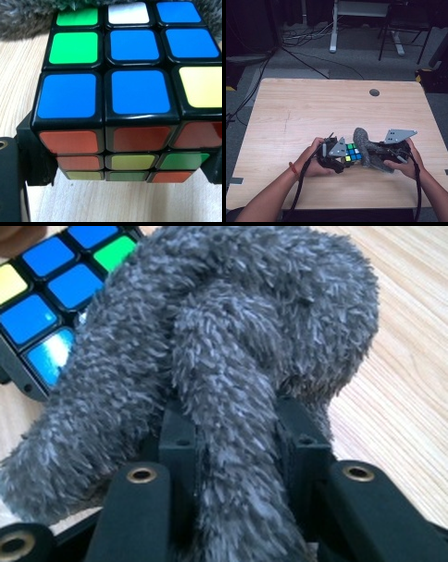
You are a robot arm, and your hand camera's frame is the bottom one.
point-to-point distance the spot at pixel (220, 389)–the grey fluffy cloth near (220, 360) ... 8 mm
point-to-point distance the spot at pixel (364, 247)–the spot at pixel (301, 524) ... 333 mm
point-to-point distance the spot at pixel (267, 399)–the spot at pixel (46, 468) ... 58 mm
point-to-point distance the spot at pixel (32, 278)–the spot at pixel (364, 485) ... 132 mm
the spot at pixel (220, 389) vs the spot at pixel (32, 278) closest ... the spot at pixel (220, 389)
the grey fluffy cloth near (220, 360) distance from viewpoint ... 85 mm
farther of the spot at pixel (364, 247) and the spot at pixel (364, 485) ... the spot at pixel (364, 247)
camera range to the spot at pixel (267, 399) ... 84 mm
